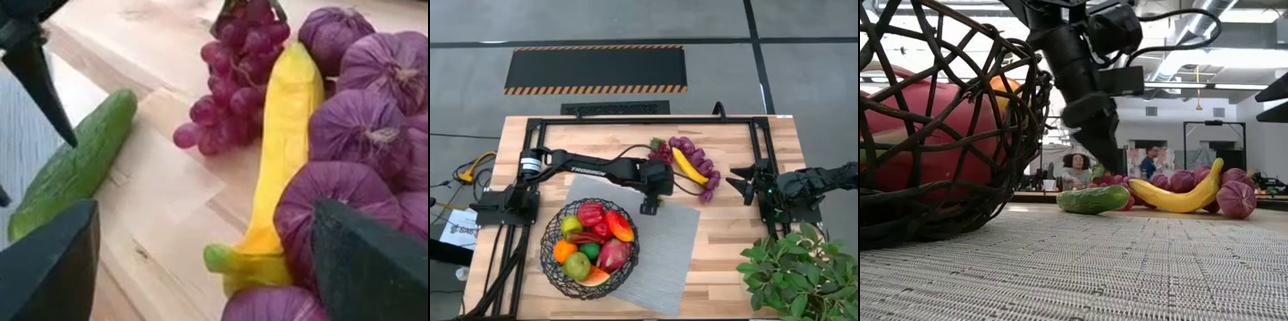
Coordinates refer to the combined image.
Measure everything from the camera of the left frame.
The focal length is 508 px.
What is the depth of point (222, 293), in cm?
28.1
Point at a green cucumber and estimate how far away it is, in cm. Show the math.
Pixel: (72, 163)
Edge pixels: (54, 153), (97, 188)
Size in pixels = sqrt((97 - 54)^2 + (188 - 153)^2) = 55 px
Physical size ≈ 4.3 cm
Distance = focal length * physical size / size in pixels = 508 * 4.3 / 55 = 39.7 cm
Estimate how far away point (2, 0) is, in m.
0.28
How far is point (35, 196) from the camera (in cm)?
35.9
